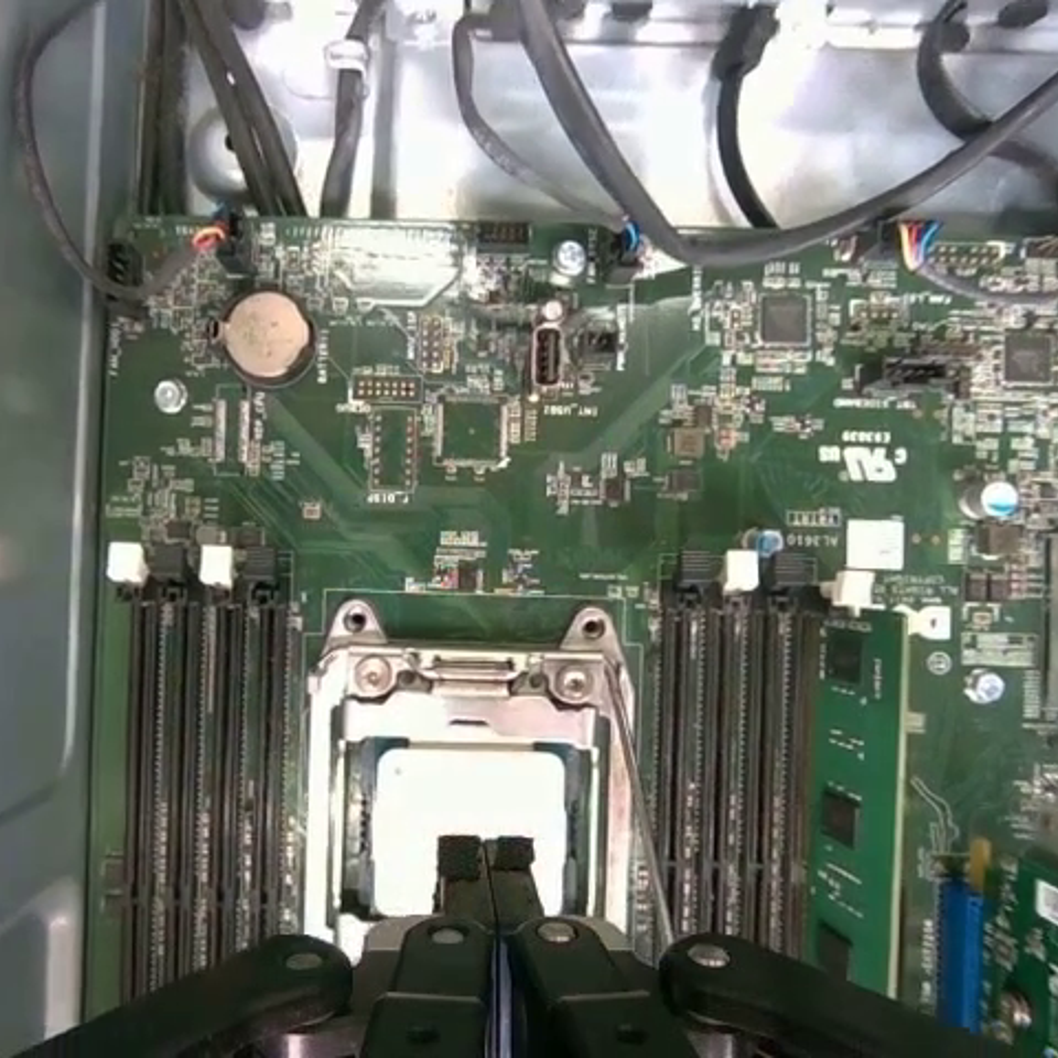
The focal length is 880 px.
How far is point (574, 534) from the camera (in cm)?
20.7
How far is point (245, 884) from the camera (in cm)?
20.5
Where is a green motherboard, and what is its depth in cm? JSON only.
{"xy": [463, 519], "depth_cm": 20.7}
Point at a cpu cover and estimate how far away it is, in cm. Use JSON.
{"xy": [452, 677], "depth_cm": 20.1}
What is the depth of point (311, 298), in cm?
20.9
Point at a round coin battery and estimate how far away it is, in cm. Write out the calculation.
Location: (267, 336)
Opposite edges: (233, 304), (300, 371)
Apparent span = sqrt((300 - 233)^2 + (371 - 304)^2) = 95 px
True span ≈ 2.2 cm
Depth = focal length * true span / apparent span = 880 * 2.2 / 95 = 20.4 cm
